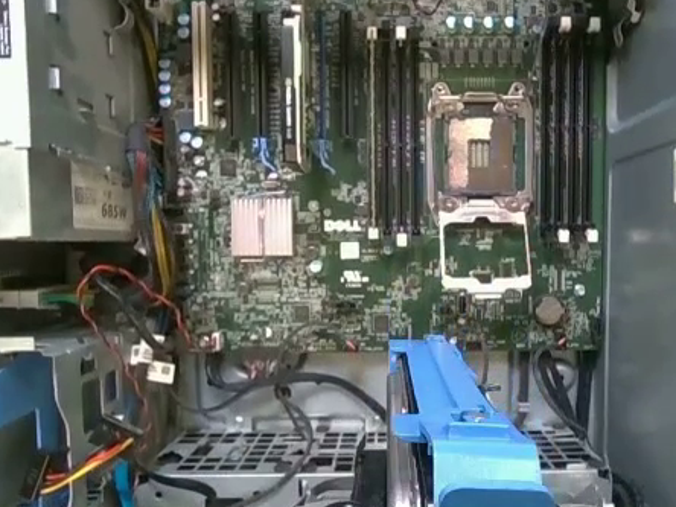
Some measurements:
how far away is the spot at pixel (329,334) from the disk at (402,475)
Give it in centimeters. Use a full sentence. A string stretched from the disk at (402,475) to the spot at pixel (329,334) would measure 33.3 cm.
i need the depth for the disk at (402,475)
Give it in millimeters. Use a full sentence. The disk at (402,475) lies at roughly 112 mm from the camera.
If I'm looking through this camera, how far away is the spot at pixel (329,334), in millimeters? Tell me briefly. The spot at pixel (329,334) sits 444 mm from the camera.
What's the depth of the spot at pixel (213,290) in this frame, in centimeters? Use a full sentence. The distance from the camera to the spot at pixel (213,290) is 44.9 cm.
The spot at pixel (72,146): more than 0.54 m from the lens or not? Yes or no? No.
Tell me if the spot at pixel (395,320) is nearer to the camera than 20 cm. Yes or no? No.
